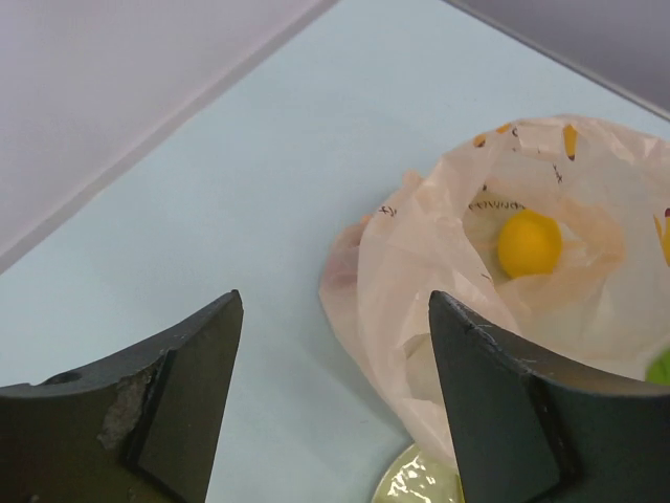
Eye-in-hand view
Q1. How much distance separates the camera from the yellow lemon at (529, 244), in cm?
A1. Roughly 43.9 cm.

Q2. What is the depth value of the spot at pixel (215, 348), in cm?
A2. Roughly 12.0 cm.

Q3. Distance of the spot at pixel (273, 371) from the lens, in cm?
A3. Roughly 44.6 cm.

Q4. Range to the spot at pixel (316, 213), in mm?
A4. Roughly 521 mm.

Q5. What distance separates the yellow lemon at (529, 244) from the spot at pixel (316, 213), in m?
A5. Roughly 0.250 m.

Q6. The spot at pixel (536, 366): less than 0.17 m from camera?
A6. Yes.

